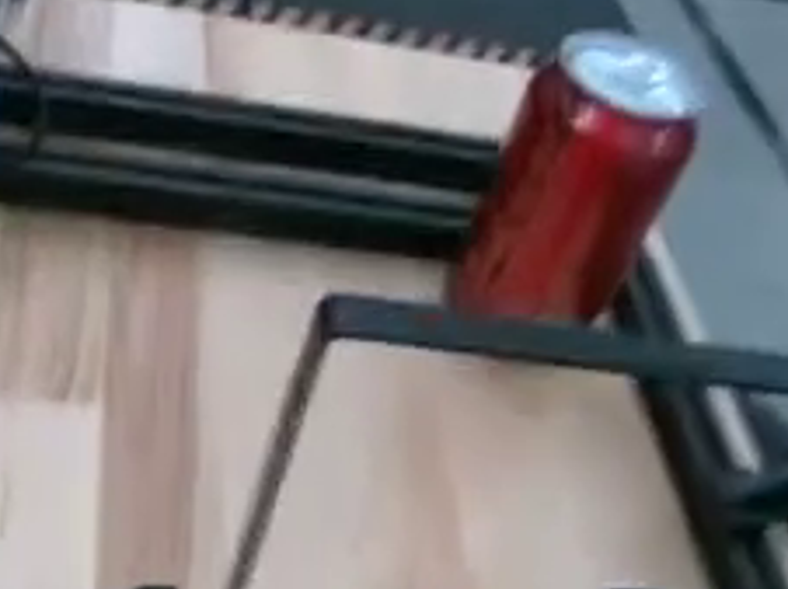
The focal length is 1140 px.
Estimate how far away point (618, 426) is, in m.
0.467
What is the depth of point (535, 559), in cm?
41.1
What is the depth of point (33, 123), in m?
0.483
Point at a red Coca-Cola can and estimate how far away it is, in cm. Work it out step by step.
Position in the image: (597, 148)
Endpoints: (503, 154), (654, 217)
Apparent span = sqrt((654 - 503)^2 + (217 - 154)^2) = 164 px
Real span: about 6.2 cm
Depth = focal length * real span / apparent span = 1140 * 6.2 / 164 = 43.1 cm
